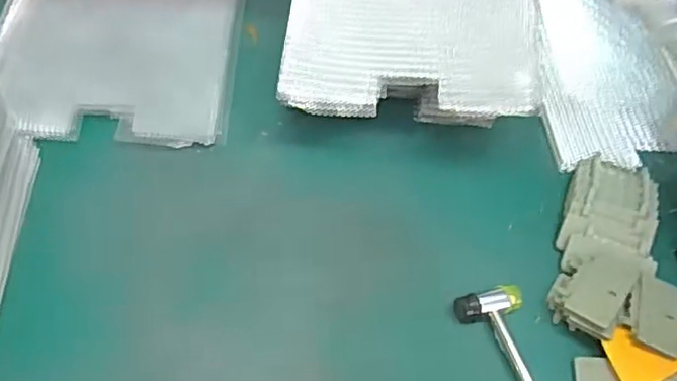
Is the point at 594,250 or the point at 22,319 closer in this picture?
the point at 22,319

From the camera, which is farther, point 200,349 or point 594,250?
point 594,250

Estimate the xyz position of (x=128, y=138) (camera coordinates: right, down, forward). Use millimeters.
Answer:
(-236, -57, 662)

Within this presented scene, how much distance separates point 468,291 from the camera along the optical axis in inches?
23.50

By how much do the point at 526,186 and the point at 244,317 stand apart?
1.142ft

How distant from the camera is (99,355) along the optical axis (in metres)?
0.524

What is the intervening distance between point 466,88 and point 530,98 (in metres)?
0.063

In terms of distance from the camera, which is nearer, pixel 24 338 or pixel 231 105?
pixel 24 338

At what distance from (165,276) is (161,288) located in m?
0.014

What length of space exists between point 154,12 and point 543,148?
522 mm

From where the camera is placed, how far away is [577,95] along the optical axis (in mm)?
747

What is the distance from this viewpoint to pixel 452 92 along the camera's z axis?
2.064ft

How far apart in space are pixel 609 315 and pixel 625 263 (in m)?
0.075

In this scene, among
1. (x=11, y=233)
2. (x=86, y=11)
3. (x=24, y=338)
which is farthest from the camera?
(x=86, y=11)

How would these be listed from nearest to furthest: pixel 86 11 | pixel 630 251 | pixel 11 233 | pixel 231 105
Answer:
pixel 11 233 < pixel 630 251 < pixel 231 105 < pixel 86 11

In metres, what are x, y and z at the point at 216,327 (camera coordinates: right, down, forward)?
(-0.116, 0.130, 0.553)

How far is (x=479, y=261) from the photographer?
62.3 cm

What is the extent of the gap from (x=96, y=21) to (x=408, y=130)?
0.422 m

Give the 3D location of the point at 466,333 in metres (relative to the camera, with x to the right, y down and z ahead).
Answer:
(0.118, 0.135, 0.564)

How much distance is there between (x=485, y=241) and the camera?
0.640 metres

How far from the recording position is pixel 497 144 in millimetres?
730

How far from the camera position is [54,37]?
740 mm

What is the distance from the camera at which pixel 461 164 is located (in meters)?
0.704
